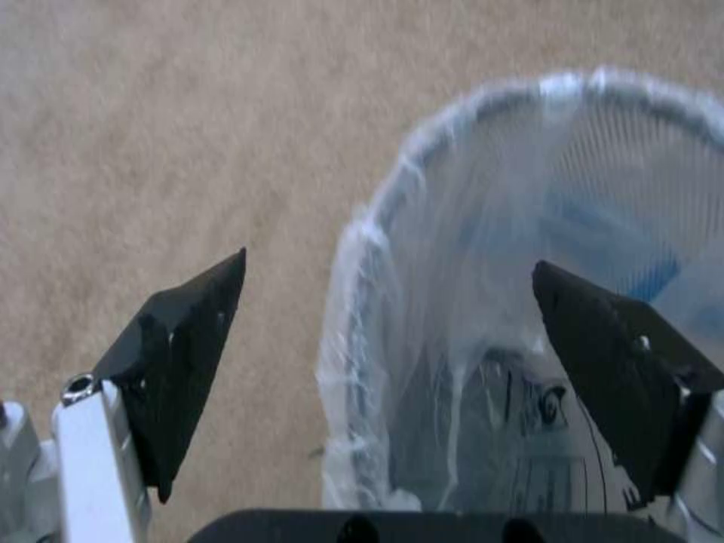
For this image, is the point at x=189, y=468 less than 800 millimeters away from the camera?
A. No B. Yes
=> B
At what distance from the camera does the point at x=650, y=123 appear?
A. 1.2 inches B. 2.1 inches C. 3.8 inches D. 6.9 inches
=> D
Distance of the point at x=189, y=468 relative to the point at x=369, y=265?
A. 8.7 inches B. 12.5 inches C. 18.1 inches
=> B
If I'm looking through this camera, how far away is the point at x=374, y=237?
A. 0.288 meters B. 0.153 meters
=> B
